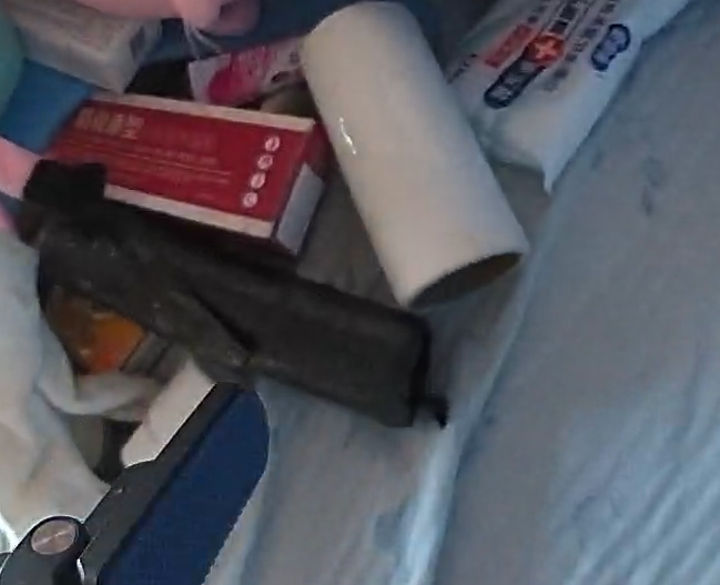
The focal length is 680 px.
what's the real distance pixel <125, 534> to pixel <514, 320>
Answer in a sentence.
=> Pixel <125, 534> and pixel <514, 320> are 14.3 cm apart.
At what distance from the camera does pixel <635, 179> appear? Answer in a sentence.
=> Pixel <635, 179> is at a depth of 20.2 cm.
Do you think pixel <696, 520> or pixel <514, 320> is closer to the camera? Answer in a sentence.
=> Pixel <696, 520> and pixel <514, 320> differ in depth, and the closer of them is pixel <696, 520>.
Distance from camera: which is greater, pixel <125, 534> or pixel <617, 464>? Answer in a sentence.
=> Ranking pixel <125, 534> and pixel <617, 464> by depth, the farther comes out as pixel <617, 464>.
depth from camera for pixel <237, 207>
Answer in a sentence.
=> Relative to the camera, pixel <237, 207> sits at a depth of 20.5 cm.
